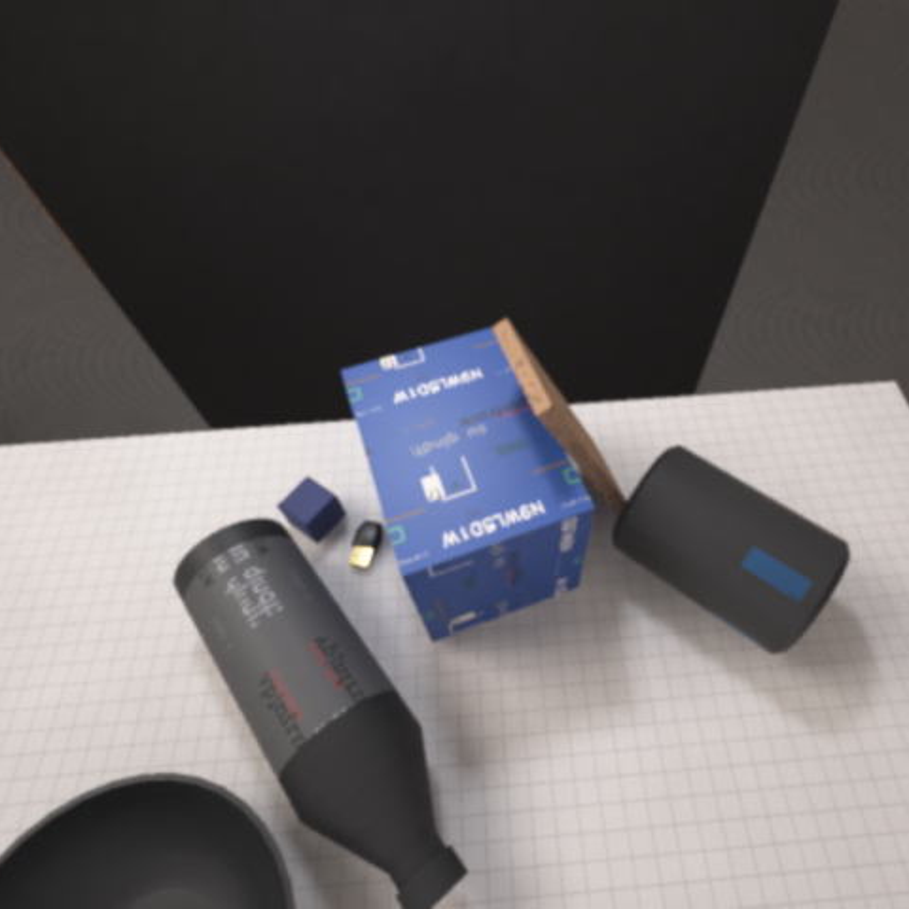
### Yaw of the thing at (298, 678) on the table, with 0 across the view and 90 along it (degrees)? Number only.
54

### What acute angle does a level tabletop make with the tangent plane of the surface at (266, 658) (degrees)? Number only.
11

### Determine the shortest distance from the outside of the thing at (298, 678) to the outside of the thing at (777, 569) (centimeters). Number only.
14.3

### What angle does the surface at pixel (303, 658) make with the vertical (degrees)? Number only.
77

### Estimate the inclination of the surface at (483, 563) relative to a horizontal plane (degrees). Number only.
90

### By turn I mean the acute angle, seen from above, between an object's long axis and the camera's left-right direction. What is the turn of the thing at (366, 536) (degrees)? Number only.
76

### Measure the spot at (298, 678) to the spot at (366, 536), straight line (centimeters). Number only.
11.5

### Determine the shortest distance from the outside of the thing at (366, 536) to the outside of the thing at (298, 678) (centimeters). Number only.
2.5

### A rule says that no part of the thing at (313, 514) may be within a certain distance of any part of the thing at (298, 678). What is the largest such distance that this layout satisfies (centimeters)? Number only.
0.9

